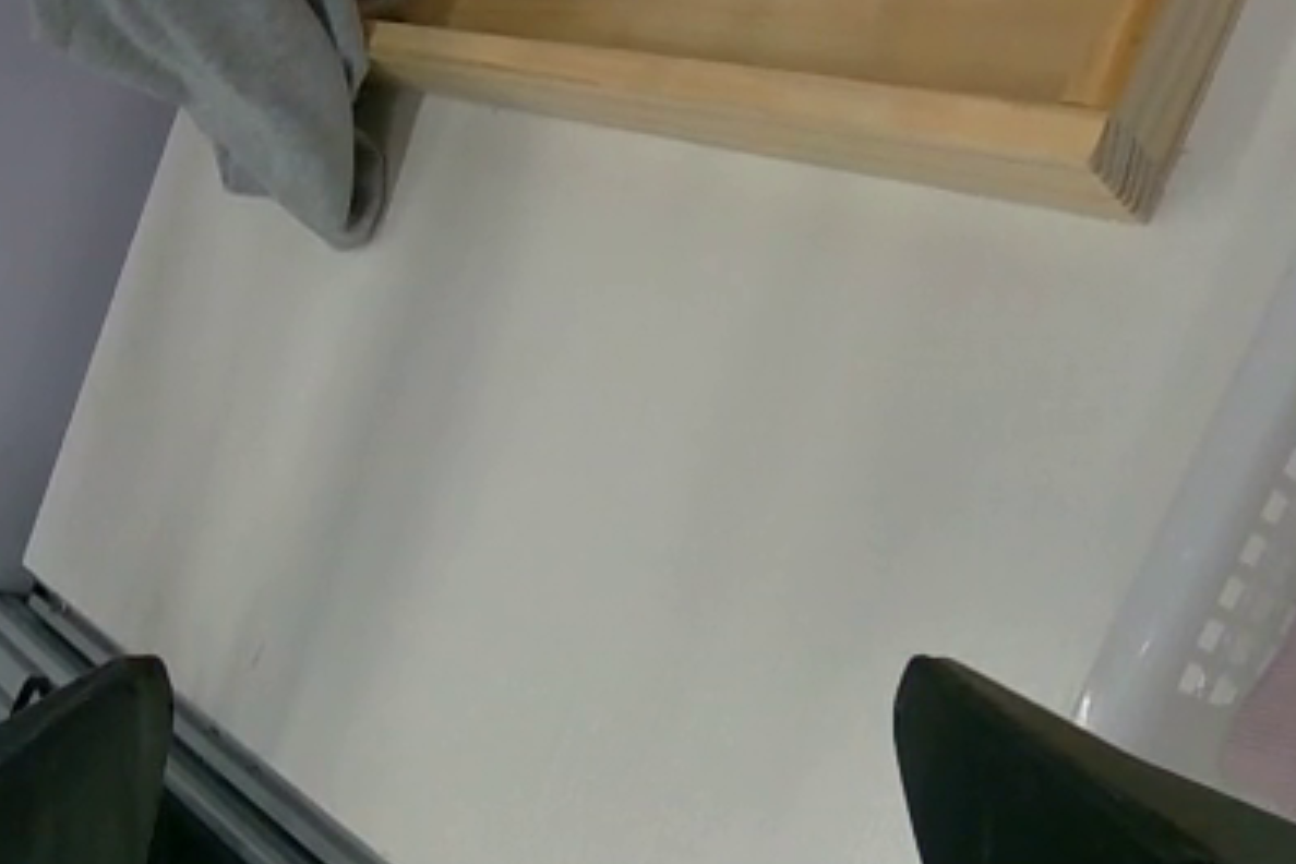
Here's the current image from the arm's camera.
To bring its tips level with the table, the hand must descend 283mm.
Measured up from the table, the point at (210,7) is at 123mm.
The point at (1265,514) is 101mm above the table.
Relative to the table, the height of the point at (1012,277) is 0mm.
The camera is 394mm above the table.
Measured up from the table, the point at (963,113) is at 51mm.
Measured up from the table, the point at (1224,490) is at 104mm.
